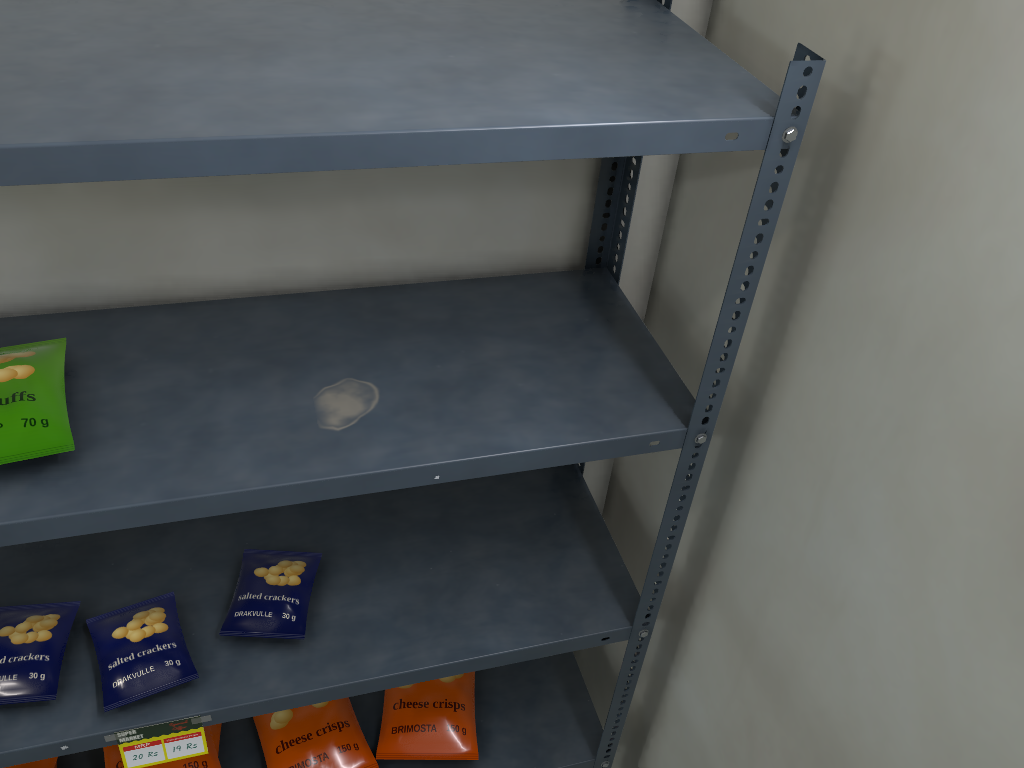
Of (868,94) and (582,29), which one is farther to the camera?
(582,29)

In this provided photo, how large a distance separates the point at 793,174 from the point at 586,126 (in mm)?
373

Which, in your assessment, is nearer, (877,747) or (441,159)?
(441,159)

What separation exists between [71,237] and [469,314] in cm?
54.4

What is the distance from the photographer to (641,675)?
5.760 ft

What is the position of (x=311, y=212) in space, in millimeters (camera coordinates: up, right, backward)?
(241, -282, -1254)

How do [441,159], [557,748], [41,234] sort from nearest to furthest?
[441,159] < [41,234] < [557,748]

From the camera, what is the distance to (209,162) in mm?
757

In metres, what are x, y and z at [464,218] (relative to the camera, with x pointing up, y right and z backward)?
(0.247, -0.071, -1.329)

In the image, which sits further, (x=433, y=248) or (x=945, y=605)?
(x=433, y=248)

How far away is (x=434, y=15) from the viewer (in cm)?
104.6

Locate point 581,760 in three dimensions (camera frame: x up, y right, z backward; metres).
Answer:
(-0.705, 0.130, -1.669)

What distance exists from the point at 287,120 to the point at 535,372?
532 millimetres

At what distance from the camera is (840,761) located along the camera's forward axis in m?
1.133

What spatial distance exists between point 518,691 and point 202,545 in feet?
2.281

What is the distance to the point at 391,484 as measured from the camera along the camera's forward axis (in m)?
1.061

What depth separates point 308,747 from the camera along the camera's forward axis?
1581 millimetres

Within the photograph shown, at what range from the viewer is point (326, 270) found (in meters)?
1.319

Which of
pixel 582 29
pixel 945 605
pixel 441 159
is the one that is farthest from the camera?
pixel 582 29

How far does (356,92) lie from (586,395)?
1.672ft

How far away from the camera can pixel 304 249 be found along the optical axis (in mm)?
1287

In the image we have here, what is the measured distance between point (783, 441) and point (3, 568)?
47.12 inches

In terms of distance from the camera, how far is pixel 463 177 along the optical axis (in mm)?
1286
